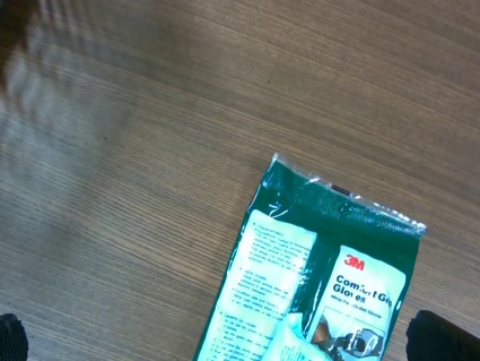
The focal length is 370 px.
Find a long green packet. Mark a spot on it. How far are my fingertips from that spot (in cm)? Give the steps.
Where the fingertips would meet: at (214, 334), depth ~ 9.5 cm
Long green packet: at (321, 265), depth ~ 26.8 cm
Forward = object depth - fingertip depth = 26.8 - 9.5 = 17.3 cm
Right of the fingertips ~ 7.6 cm
Down from the fingertips ~ 1.1 cm
Straight-line distance = sqrt(forward**2 + right**2 + down**2) = sqrt(17.3**2 + 7.6**2 + 1.1**2) = 18.9 cm
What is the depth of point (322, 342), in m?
0.261
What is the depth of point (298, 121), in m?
0.301
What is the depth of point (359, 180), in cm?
29.7
